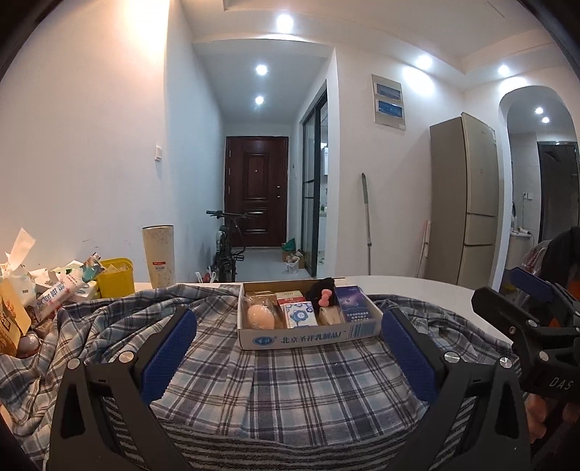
Please tell me the depth of pixel (214, 344) as seen from the camera. Report lengths in cm. Round it. Answer in a sentence.
The distance between the lens and pixel (214, 344) is 32 cm.

Find the distance between pixel (139, 170) and pixel (187, 178). Report lengths in cm. Round it. Answer in a sentence.
Taking depth into account, pixel (139, 170) and pixel (187, 178) are 93 cm apart.

How far would I have to move to get from pixel (176, 388) to pixel (162, 100) in a straight line in cm? Round it. Answer in a sentence.
Between pixel (176, 388) and pixel (162, 100), the distance is 155 cm.

Using depth, how far is pixel (137, 278) from pixel (214, 344) in cm? Round it. Answer in a sentence.
The real-world distance between pixel (137, 278) and pixel (214, 344) is approximately 95 cm.

